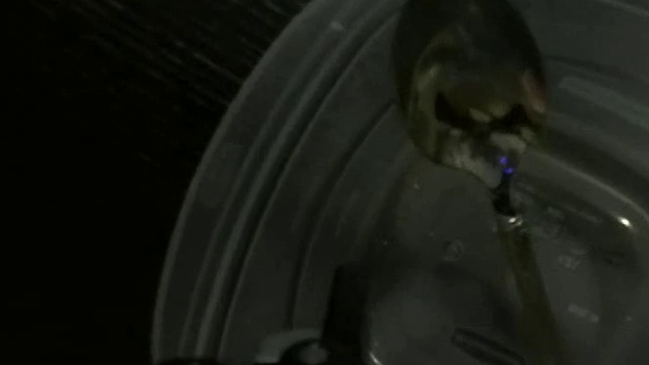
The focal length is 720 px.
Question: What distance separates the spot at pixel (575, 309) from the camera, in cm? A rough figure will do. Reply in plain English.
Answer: In camera coordinates, the spot at pixel (575, 309) has a depth of 22 cm.

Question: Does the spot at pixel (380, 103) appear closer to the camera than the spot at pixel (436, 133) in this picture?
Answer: No

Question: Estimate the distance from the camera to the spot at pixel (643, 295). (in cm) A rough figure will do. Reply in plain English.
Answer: The spot at pixel (643, 295) is at a depth of 22 cm.

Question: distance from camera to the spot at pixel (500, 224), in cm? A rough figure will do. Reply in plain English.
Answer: The spot at pixel (500, 224) is at a depth of 22 cm.

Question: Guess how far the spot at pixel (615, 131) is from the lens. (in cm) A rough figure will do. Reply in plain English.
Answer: From the viewpoint of this photo, the spot at pixel (615, 131) is 22 cm away.

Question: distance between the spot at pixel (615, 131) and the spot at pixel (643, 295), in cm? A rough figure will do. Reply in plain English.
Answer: Going straight from the spot at pixel (615, 131) to the spot at pixel (643, 295) covers 5 cm.

